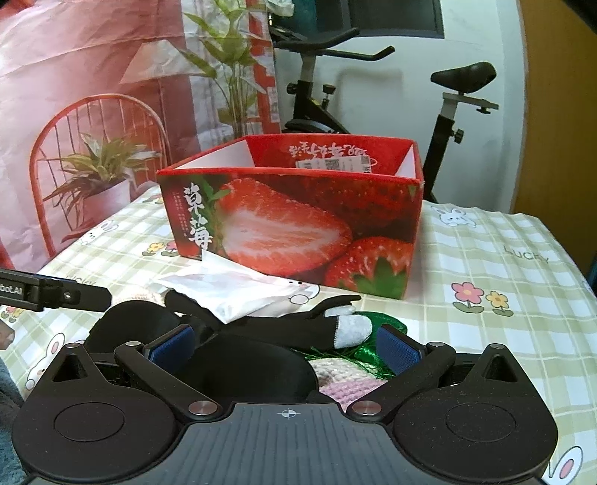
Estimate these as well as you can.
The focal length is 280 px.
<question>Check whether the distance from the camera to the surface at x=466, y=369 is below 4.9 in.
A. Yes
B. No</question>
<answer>A</answer>
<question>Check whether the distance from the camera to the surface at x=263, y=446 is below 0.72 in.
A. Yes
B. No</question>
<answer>B</answer>
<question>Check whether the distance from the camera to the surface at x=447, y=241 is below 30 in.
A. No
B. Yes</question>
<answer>B</answer>
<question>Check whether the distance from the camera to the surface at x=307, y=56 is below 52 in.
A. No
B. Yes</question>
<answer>B</answer>
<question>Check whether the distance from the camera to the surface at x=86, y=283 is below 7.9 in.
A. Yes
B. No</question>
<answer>B</answer>
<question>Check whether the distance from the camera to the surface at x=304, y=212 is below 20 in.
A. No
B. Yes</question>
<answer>B</answer>
